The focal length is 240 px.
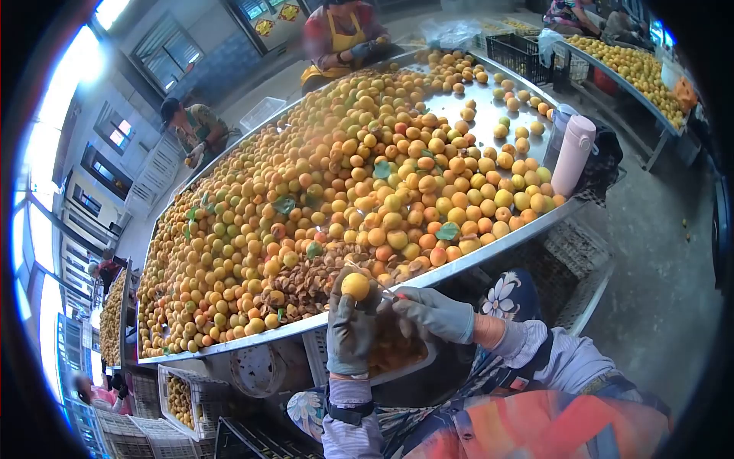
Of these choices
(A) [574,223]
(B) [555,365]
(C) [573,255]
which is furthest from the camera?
(C) [573,255]

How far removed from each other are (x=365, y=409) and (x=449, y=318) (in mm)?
190

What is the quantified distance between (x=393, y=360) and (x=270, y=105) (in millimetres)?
2123

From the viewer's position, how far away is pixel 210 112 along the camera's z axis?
1111 millimetres

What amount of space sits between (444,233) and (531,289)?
0.701ft

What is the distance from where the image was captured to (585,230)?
0.494m

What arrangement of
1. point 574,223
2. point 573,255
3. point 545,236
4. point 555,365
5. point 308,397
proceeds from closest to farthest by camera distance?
point 555,365, point 308,397, point 574,223, point 573,255, point 545,236

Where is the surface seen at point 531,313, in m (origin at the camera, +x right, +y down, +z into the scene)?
(0.295, 0.144, 0.351)

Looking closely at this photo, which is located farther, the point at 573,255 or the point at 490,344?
the point at 573,255

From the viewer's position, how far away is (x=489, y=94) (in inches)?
26.64

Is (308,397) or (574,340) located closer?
(574,340)

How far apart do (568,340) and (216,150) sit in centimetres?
193.1

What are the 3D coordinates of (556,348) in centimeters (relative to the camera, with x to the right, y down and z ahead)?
(25.9, 15.9, 22.9)

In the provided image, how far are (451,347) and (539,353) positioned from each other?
1.548ft

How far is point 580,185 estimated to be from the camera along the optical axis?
0.378 meters

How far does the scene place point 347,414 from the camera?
269 millimetres

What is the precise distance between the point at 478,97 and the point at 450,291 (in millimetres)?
731

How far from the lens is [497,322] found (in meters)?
0.274

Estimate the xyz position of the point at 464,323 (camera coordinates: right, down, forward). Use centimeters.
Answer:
(11.5, 10.9, 26.8)

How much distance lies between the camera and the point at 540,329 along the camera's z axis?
0.255 metres

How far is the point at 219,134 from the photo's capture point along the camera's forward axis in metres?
1.244

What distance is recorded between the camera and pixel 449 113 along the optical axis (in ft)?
2.198

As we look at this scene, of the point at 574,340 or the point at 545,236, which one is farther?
the point at 545,236
